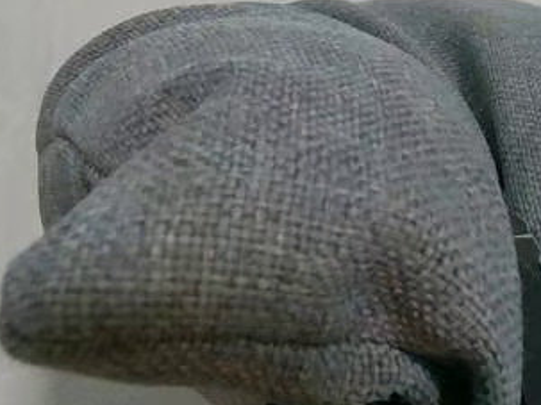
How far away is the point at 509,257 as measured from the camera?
6.9 centimetres

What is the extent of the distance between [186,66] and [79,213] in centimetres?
2.0

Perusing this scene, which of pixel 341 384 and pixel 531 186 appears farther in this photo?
pixel 531 186

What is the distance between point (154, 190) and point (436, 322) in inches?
1.01

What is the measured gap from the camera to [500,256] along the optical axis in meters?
0.067

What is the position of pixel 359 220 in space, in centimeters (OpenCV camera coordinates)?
(0.7, 0.1, 5.9)

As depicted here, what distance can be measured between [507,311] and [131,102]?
0.044m

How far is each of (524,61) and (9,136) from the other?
1.486 ft

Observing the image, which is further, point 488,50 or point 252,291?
point 488,50

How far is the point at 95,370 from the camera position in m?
0.063

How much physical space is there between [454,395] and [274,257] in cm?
2.2

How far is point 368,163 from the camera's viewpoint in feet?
0.204

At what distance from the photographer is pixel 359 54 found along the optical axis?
0.240 ft

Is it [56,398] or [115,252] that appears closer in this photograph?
[115,252]

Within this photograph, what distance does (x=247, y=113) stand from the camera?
65mm

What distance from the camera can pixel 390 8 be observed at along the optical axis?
124 mm

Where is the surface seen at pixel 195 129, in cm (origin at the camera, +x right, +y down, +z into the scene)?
(-0.6, -0.6, 6.5)

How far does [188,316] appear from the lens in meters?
0.059

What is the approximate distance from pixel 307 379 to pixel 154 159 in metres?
0.023

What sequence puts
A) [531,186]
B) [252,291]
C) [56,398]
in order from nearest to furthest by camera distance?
1. [252,291]
2. [531,186]
3. [56,398]

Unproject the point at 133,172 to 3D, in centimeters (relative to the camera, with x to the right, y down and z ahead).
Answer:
(-1.2, -0.3, 6.4)

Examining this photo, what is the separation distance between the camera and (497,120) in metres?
0.104

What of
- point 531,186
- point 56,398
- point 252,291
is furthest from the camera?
point 56,398
